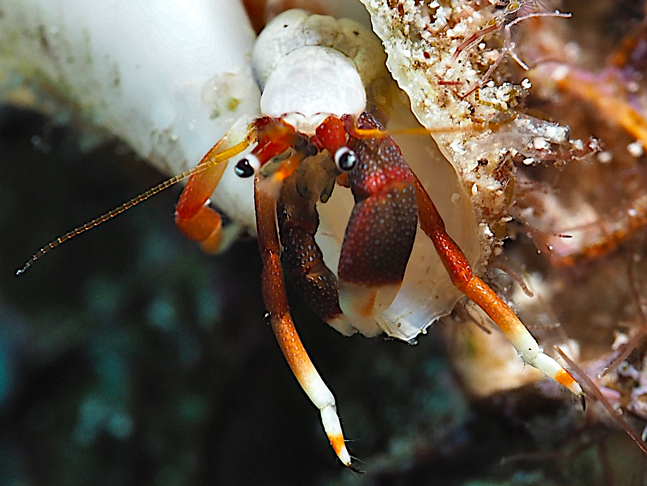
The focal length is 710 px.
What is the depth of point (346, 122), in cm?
3.8
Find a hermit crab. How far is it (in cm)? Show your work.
Pixel: (305, 177)
Opposite edges: (255, 48), (577, 394)
Size in pixels = √((577 − 255)² + (394 − 48)²) = 473 px
Real size ≈ 2.6 cm
Distance = focal length × real size ÷ size in pixels = 710 × 2.6 ÷ 473 = 3.9 cm
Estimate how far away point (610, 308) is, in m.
0.06
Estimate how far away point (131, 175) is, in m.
0.06
